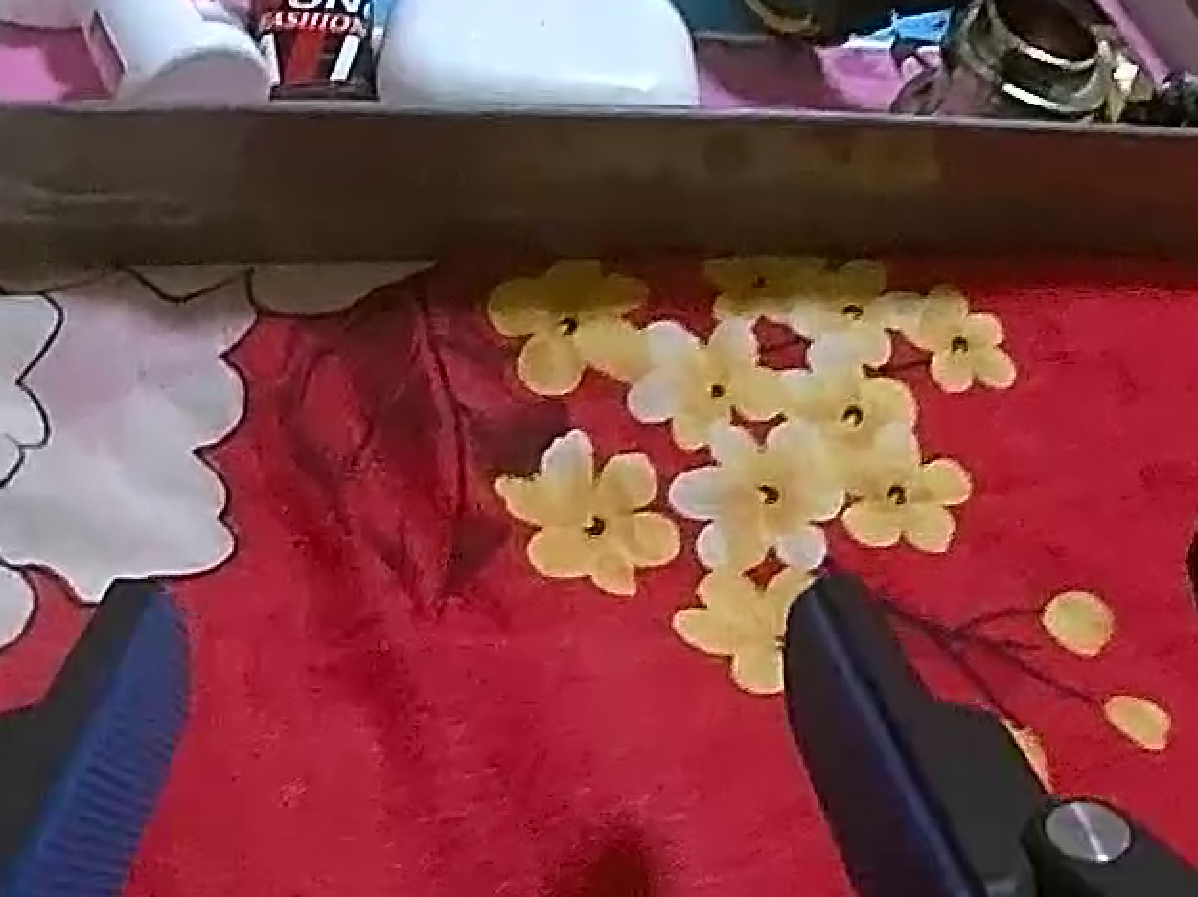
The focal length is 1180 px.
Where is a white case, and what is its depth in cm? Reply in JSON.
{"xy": [541, 43], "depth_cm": 21.0}
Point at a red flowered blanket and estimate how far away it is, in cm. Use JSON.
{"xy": [413, 681], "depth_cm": 16.3}
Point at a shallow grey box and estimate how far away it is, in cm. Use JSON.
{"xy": [568, 179], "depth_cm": 19.8}
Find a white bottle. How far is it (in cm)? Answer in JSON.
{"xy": [173, 18], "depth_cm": 19.3}
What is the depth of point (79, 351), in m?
0.19
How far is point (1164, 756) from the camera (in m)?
0.16
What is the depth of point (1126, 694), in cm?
17.0
